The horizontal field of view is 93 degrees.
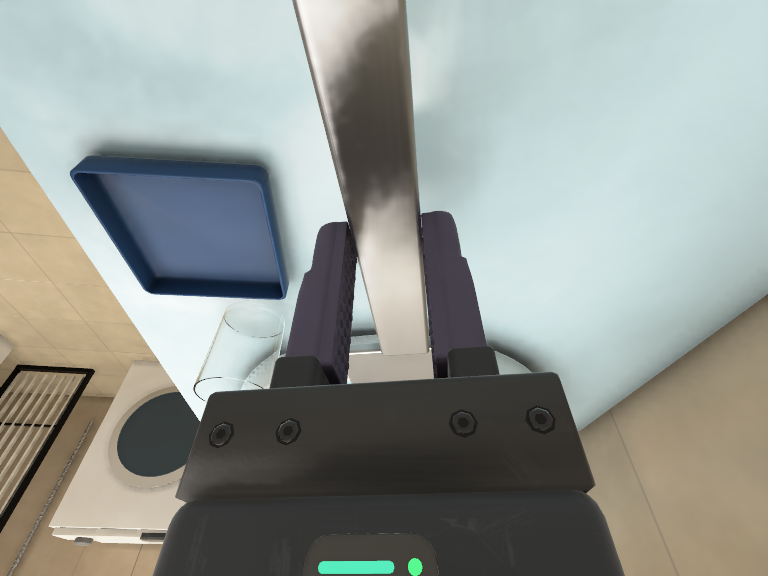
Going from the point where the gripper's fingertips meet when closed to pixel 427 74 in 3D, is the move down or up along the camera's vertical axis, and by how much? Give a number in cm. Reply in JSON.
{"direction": "up", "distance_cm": 11.0}

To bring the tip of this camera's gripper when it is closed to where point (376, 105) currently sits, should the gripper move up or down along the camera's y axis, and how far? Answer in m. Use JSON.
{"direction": "up", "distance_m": 0.027}

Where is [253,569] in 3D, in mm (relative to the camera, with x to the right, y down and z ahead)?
(-19, 41, 54)

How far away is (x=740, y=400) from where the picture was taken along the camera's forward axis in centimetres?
38.9

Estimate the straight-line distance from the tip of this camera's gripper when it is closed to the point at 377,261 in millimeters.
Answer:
11

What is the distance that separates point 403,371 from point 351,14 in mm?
163

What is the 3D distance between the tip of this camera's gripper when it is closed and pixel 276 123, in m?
0.16

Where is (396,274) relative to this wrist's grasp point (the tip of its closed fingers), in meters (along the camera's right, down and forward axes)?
(0.004, 0.013, 0.009)

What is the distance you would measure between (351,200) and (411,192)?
1.9 centimetres

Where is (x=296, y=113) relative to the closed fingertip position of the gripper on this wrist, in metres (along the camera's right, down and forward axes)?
(-0.058, -0.095, 0.110)

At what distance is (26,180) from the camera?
129.4cm

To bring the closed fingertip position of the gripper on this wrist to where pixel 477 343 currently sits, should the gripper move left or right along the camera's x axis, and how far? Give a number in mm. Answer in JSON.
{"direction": "right", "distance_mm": 21}

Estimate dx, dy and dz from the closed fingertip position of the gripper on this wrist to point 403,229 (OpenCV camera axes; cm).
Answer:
(0.5, -0.1, -0.7)

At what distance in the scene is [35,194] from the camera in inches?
52.66

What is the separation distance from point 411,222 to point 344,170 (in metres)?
0.03

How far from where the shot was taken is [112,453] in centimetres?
185.6

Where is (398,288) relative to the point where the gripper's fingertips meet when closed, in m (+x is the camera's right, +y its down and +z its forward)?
(0.005, 0.019, 0.015)

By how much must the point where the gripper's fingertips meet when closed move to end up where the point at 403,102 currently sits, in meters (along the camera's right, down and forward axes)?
(0.004, -0.028, -0.037)

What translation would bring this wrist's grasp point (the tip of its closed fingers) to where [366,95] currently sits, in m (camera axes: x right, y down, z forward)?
(-0.005, -0.029, -0.039)

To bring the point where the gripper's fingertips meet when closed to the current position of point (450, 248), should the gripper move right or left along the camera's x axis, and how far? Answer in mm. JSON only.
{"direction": "right", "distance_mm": 18}
